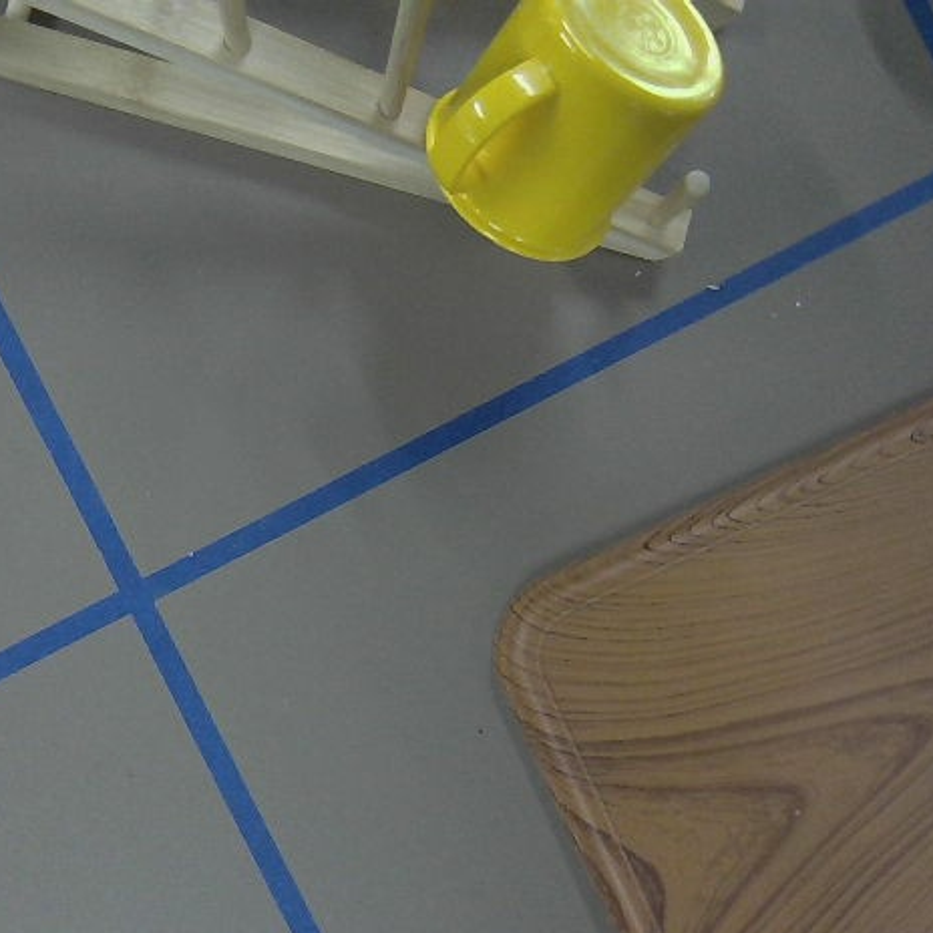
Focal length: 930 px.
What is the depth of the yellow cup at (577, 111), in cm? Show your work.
Actual size ≈ 6.5 cm
Endpoints: (493, 41), (651, 172)
Size in the image = √((651 − 493)² + (172 − 41)²) = 205 px
Distance = focal length × actual size / size in the image = 930 × 6.5 / 205 = 29.5 cm
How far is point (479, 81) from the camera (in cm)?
30.2
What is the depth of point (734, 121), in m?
0.388
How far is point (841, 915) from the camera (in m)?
0.361
